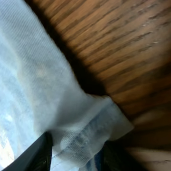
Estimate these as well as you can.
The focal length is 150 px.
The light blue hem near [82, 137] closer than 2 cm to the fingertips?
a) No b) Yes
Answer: b
